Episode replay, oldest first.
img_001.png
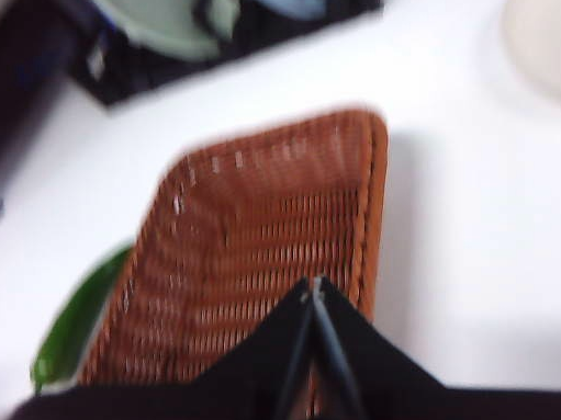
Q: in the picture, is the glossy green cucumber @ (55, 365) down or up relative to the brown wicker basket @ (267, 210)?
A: down
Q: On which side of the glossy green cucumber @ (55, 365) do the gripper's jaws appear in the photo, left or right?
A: right
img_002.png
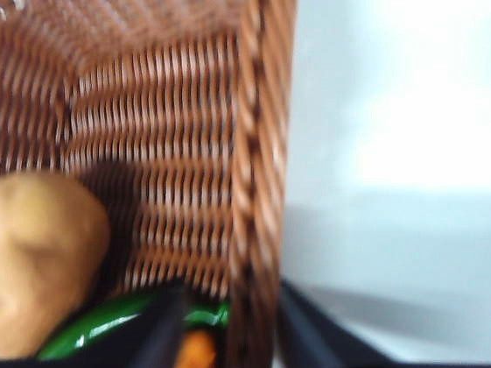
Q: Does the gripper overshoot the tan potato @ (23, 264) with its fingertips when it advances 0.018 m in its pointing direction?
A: No.
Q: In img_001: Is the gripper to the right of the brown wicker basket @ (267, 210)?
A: Yes.
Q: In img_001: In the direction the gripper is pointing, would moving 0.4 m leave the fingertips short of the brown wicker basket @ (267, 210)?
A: No.
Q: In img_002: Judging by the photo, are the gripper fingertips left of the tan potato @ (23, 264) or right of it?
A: right
